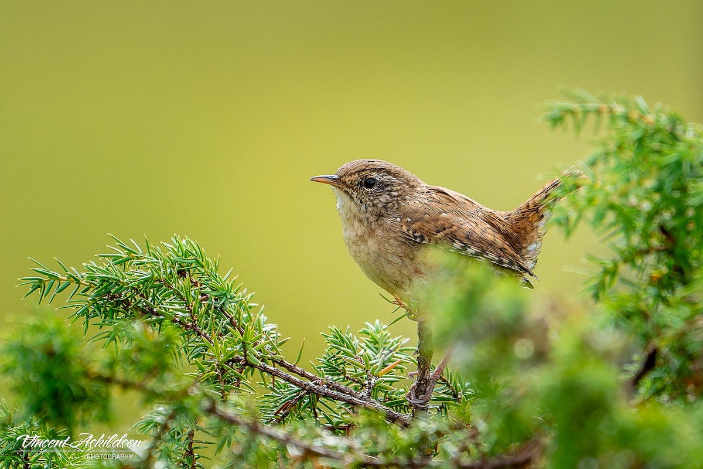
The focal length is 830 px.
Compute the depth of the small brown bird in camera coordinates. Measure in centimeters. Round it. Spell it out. Twenty-seven centimetres.
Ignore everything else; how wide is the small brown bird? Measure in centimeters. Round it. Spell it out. Four centimetres.
